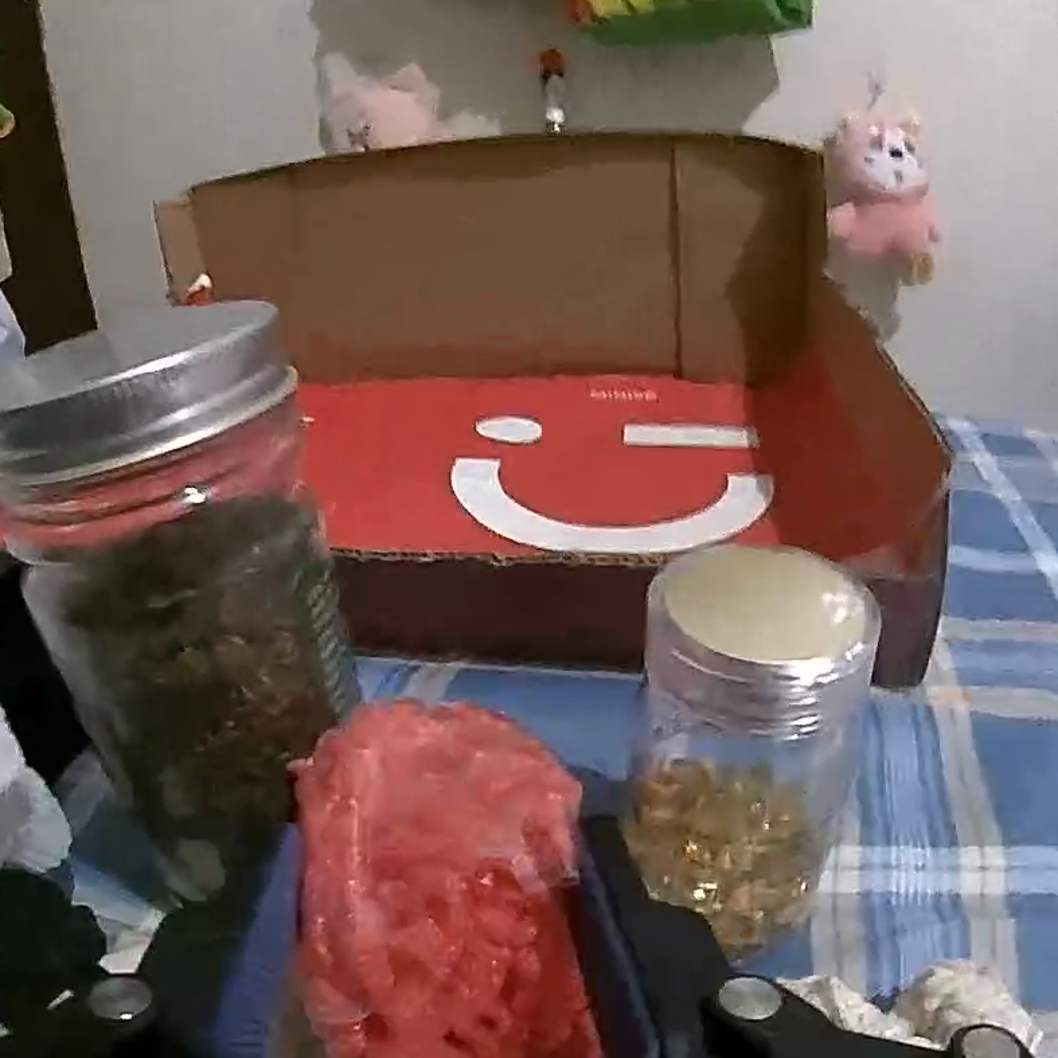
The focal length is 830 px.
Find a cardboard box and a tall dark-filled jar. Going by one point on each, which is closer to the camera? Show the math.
Cardboard box: at (527, 270), depth ≈ 41.8 cm
Tall dark-filled jar: at (139, 452), depth ≈ 11.0 cm
Comparison: 11.0 < 41.8
Answer: tall dark-filled jar
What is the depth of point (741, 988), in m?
0.076
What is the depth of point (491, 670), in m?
0.242
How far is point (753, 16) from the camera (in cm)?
77.1
